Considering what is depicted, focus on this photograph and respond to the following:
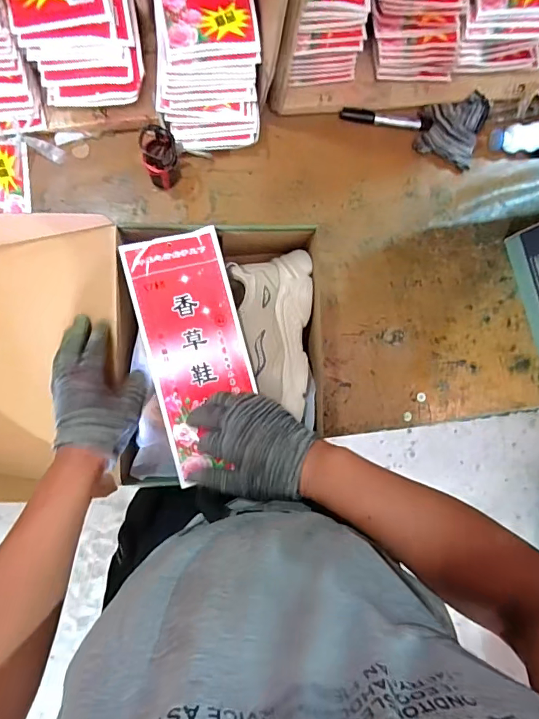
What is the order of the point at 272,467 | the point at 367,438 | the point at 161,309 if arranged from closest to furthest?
the point at 272,467
the point at 161,309
the point at 367,438

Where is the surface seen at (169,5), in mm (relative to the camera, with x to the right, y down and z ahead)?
(-123, -437, 555)

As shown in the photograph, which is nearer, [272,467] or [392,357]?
[272,467]

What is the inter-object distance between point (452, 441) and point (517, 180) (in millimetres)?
992

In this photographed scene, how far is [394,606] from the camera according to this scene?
346 millimetres

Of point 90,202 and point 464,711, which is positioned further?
point 90,202

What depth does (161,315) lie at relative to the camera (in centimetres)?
54.3

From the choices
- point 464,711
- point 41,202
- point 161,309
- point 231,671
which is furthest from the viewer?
point 41,202

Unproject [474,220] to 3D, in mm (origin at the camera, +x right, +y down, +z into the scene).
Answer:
(331, -226, 727)

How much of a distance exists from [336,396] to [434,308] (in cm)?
21.6

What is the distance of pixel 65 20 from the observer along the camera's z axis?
0.550 meters

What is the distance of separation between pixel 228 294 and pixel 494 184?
0.497m

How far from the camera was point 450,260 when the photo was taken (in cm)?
73.1

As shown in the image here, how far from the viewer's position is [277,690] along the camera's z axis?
0.240 m

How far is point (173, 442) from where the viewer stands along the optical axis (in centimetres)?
54.5

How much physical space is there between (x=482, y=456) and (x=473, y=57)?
1228 mm

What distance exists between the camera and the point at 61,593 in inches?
16.15

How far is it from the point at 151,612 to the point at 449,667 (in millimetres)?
193

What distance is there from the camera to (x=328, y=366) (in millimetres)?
697

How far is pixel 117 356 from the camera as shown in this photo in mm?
547

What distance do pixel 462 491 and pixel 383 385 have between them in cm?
105.0

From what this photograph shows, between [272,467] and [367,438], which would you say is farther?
[367,438]

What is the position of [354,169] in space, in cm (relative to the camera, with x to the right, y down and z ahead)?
(13.6, -30.3, 71.6)
